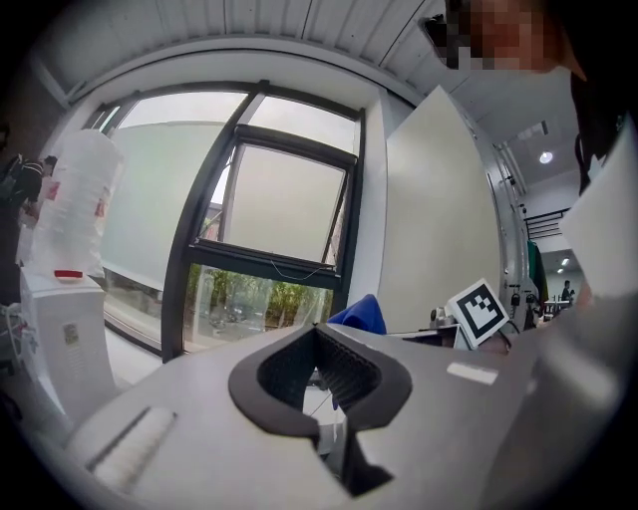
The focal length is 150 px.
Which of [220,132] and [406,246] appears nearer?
[406,246]

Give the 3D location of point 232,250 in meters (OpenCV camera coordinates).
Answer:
(-0.423, -0.011, 0.706)

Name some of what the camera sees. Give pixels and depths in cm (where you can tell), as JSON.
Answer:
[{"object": "window glass", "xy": [278, 214]}, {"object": "blue cloth", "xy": [361, 315], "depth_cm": 17.9}]

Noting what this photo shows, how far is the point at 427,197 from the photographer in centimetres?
41.7

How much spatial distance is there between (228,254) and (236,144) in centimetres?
76.2

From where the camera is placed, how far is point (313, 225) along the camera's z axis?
41.71 inches

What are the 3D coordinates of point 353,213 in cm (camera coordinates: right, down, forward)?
(22.4, -23.8, 88.5)

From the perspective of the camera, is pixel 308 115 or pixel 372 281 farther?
pixel 308 115

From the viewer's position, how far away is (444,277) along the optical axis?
323 millimetres

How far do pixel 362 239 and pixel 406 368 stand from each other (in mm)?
791

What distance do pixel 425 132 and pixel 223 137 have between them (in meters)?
1.07

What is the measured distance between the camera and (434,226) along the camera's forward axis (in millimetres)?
381

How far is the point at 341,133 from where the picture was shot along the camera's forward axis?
42.77 inches

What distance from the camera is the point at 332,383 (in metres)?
0.08

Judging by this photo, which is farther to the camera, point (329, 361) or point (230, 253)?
point (230, 253)

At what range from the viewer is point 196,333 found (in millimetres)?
746

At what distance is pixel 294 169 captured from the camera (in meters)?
0.99

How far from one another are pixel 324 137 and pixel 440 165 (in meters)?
0.98
